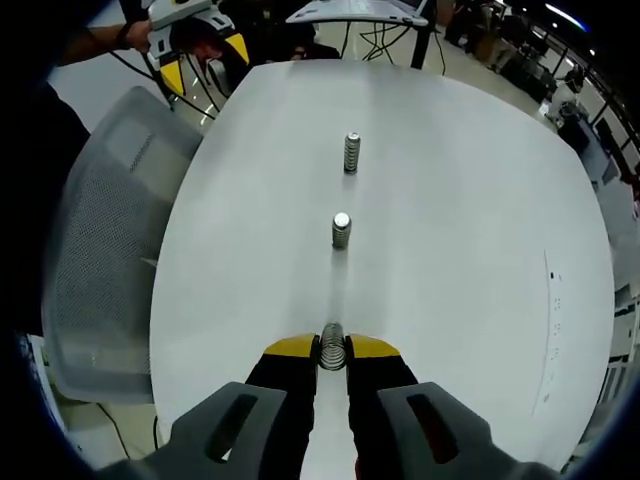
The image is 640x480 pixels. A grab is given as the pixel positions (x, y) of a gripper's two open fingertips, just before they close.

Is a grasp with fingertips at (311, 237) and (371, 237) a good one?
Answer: Yes

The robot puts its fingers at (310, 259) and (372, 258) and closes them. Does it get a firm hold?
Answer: No

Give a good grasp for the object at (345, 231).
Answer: [[340, 267], [342, 206]]

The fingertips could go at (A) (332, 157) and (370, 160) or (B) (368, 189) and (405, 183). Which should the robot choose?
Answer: A

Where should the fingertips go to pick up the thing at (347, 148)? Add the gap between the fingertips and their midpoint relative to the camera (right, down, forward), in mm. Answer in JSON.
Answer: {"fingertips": [[339, 140], [368, 173]], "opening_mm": 57, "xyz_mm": [28, -96, 214]}

